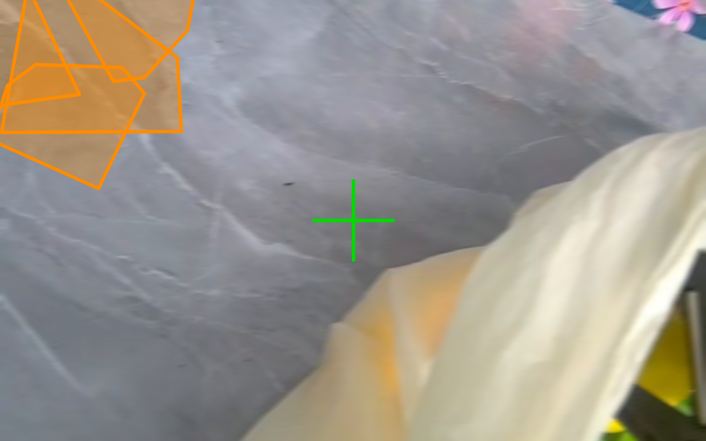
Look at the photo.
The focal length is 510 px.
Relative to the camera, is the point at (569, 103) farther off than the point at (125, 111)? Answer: yes
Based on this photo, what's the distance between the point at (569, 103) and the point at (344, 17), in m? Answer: It comes to 0.153 metres.
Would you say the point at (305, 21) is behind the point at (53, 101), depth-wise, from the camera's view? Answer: yes
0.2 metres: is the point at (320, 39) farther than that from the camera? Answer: yes
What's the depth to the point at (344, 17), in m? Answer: I'd say 0.319 metres.
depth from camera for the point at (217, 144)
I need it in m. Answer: Depth: 0.251 metres.
